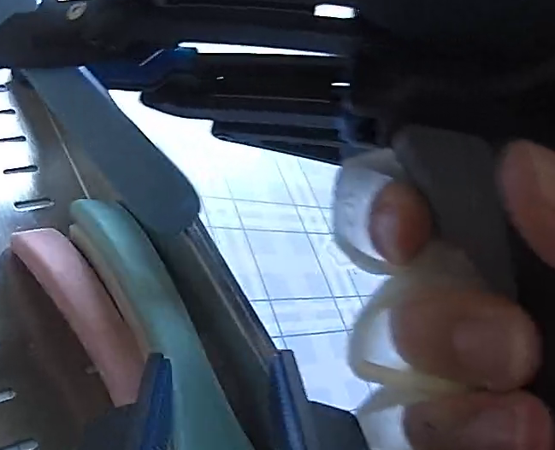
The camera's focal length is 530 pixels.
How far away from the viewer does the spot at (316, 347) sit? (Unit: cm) approximately 20.5 centimetres
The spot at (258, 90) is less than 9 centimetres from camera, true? no
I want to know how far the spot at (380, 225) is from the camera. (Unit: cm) approximately 10.5 centimetres
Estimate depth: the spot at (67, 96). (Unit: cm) approximately 13.5 centimetres
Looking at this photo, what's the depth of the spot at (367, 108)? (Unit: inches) approximately 4.2 inches
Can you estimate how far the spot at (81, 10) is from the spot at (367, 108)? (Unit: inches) approximately 2.9 inches
